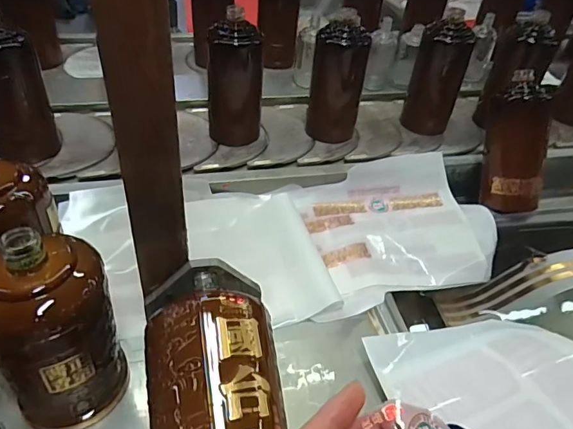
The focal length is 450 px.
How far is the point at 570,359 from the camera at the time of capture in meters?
0.46

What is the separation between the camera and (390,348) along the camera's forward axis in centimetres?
46.3

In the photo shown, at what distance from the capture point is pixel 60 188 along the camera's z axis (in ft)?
1.79

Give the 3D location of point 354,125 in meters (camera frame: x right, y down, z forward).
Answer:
(0.108, -0.143, 0.716)

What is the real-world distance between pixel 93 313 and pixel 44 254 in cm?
5.5

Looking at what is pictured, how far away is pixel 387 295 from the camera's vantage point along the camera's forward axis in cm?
51.8

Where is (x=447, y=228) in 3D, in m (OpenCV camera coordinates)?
(0.219, 0.019, 0.614)

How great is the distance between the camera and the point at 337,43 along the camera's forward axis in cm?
63.4

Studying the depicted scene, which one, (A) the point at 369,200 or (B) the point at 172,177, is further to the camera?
(A) the point at 369,200

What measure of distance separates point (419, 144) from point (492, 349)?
356 millimetres

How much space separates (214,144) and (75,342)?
420mm

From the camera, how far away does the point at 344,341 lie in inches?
18.68

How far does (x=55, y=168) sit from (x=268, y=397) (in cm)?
47.0

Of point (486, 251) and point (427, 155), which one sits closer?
point (486, 251)

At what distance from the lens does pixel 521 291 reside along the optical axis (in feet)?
2.03

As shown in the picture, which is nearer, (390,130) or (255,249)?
(255,249)

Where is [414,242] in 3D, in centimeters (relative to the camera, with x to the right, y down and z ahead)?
(16.7, 3.7, 58.9)

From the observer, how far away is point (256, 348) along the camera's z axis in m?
0.30

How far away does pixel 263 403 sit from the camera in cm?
28.6

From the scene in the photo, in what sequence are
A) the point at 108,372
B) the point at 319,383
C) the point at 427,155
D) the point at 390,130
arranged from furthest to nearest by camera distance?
the point at 390,130, the point at 427,155, the point at 319,383, the point at 108,372

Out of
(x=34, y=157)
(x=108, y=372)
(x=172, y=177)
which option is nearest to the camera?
(x=172, y=177)

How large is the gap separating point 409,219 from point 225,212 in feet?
0.83

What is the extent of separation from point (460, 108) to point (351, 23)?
0.33 meters
